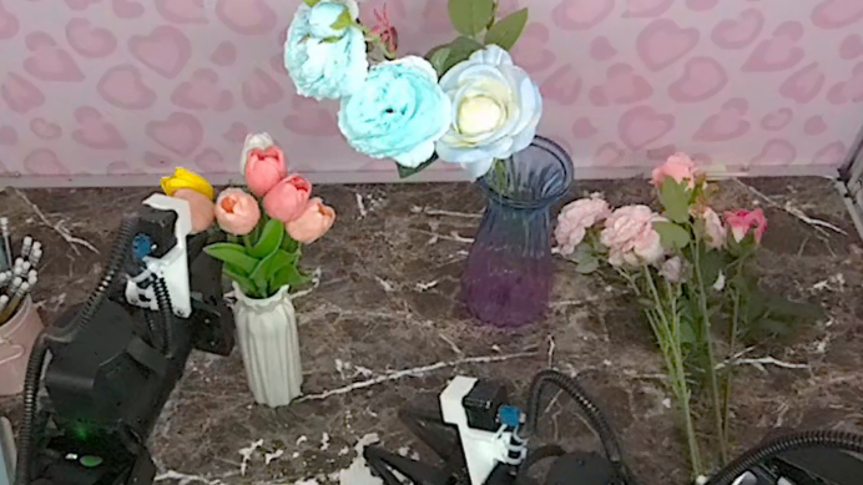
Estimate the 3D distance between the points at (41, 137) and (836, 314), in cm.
100.9
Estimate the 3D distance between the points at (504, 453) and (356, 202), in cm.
52.1
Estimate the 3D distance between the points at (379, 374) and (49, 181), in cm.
54.9
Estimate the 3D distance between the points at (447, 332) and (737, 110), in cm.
48.8
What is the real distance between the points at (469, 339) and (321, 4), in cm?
55.7
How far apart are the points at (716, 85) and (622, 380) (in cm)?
40.7
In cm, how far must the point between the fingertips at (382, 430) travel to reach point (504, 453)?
12.3
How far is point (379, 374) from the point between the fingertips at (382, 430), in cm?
20.3
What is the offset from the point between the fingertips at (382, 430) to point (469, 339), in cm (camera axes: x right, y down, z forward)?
10.5, -6.1, 23.2
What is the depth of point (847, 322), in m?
1.09
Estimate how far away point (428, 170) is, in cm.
68.4
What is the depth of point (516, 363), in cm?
105.3
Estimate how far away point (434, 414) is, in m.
0.84
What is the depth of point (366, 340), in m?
1.07
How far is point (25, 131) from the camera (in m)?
1.22
